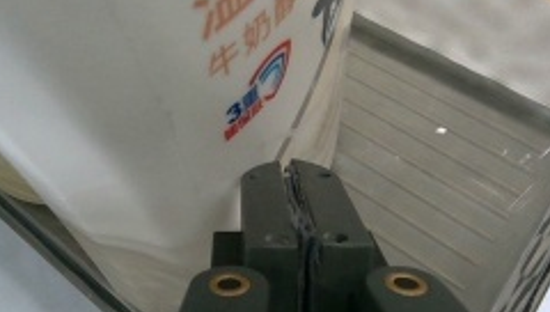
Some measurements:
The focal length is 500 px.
### Measure the spot at (448, 138) to the basket seen at (457, 145), straight line. I need it in mm.
4 mm

### Please tell me the depth of the spot at (397, 198) as seen from the camera. I need it in mm.
176 mm

### What's the camera depth reading for the basket seen at (457, 145) (mm)?
186 mm

### in the picture how much farther away the spot at (500, 127) is than the spot at (493, 269)
I need it in mm.
25 mm

### camera to the spot at (438, 76) distance pls
I need it in mm.
200 mm

